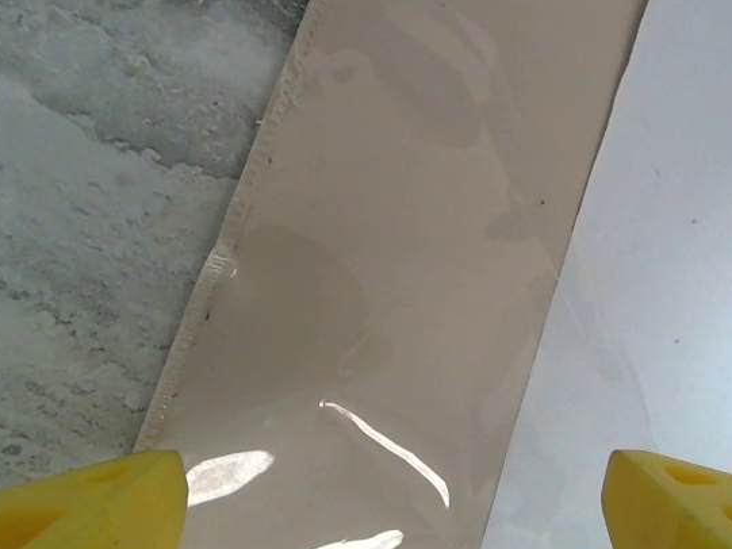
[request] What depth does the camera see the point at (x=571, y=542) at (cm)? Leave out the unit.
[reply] 16.8
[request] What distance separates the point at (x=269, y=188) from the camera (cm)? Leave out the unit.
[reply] 10.5
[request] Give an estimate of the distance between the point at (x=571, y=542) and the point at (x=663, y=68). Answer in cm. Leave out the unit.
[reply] 14.8
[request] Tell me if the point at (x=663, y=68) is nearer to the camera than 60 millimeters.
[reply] no
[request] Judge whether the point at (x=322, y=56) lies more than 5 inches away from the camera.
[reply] no
